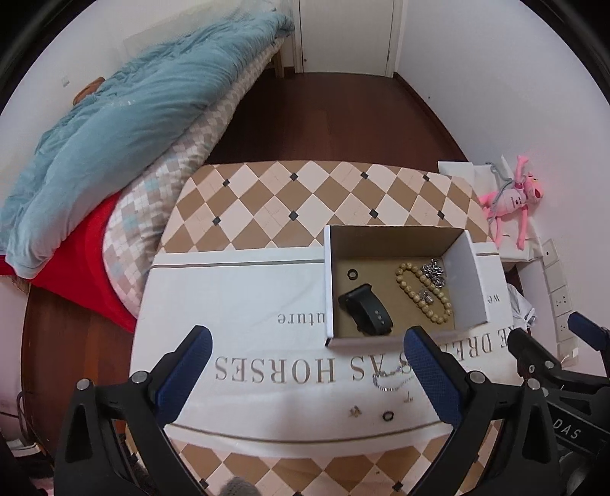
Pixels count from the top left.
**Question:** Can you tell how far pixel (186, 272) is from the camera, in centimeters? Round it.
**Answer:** 31 centimeters.

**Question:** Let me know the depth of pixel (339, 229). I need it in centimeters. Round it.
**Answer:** 25 centimeters.

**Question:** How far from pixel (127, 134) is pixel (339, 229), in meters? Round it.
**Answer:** 0.43 meters.

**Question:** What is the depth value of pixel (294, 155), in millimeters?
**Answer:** 1076 millimeters.

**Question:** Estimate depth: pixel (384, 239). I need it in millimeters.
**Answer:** 268 millimeters.

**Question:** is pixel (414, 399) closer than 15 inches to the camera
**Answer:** Yes.

